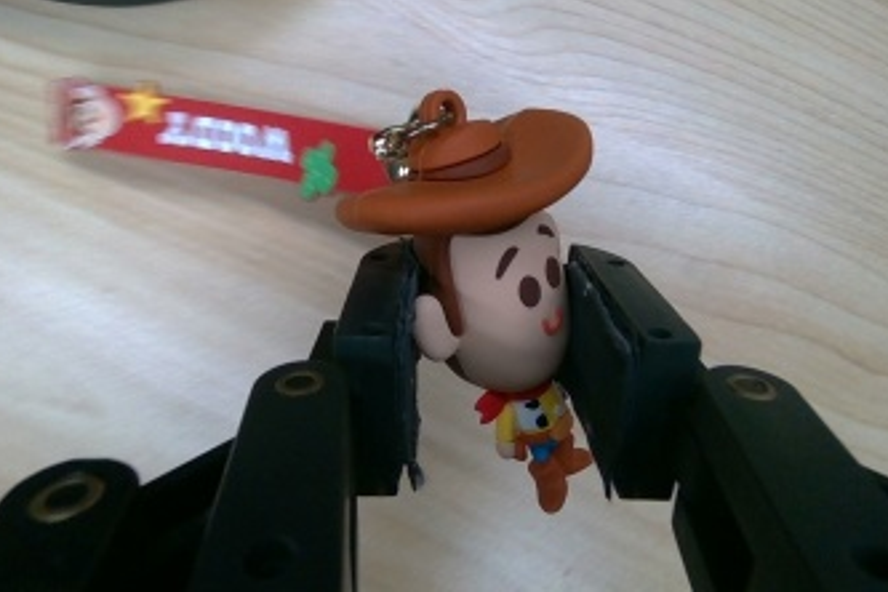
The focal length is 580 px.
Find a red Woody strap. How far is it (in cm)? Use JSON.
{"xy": [180, 132], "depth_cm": 14.9}
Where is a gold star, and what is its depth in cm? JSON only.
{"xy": [145, 102], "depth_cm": 14.6}
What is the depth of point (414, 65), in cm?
16.6
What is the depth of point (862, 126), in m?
0.175
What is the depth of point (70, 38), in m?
0.160
